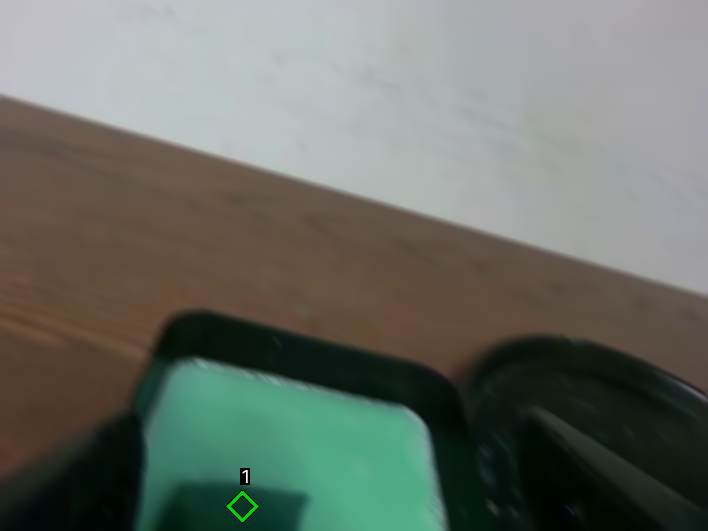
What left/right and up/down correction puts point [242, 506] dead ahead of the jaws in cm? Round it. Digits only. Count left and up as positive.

(4, -14)

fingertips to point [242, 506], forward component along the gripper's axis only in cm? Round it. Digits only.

9

